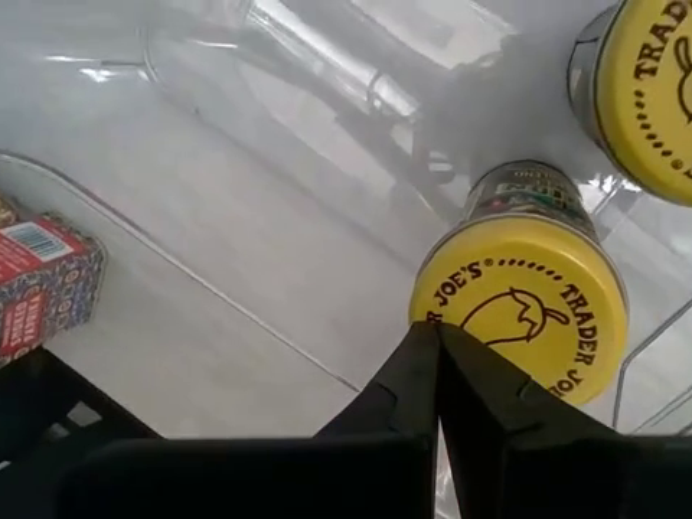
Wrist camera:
From the yellow-lidded jar at (521, 313) to the red box at (6, 289) it is 9.9 in.
Between the yellow-lidded jar at (521, 313) and the surface at (12, 355), the lens is nearest to the yellow-lidded jar at (521, 313).
The range from the camera to the surface at (518, 253) is 3.8 in.
The camera is separated from the red box at (6, 289) by 9.7 in.
